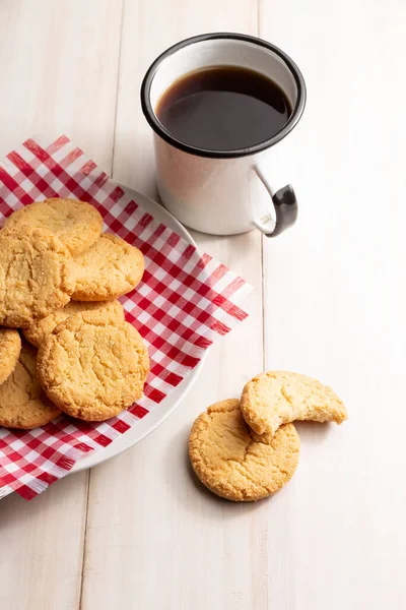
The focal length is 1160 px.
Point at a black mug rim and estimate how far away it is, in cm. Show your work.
Location: (209, 151)
Endpoints: (142, 99), (305, 97)
Apparent size = √((305 - 142)² + (99 - 97)²) = 163 px
Real size ≈ 8.5 cm
Distance from the camera = focal length · real size / apparent size = 1160 · 8.5 / 163 = 60.5 cm
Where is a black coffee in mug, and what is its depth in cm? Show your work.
Location: (223, 108)
Endpoints: (155, 110), (290, 107)
Apparent size = √((290 - 155)² + (110 - 107)²) = 135 px
Real size ≈ 7.4 cm
Distance from the camera = focal length · real size / apparent size = 1160 · 7.4 / 135 = 63.6 cm
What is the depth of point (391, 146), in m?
0.72
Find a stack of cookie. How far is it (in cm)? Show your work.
Location: (258, 434)
Endpoints: (201, 481), (321, 383)
Apparent size = √((321 - 201)² + (481 - 383)²) = 155 px
Real size ≈ 8.0 cm
Distance from the camera = focal length · real size / apparent size = 1160 · 8.0 / 155 = 59.9 cm
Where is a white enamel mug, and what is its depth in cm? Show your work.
Location: (222, 172)
Endpoints: (214, 34), (230, 233)
Apparent size = √((230 - 214)² + (233 - 34)²) = 200 px
Real size ≈ 10.9 cm
Distance from the camera = focal length · real size / apparent size = 1160 · 10.9 / 200 = 63.2 cm
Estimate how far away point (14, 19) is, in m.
0.74
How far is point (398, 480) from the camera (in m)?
0.62
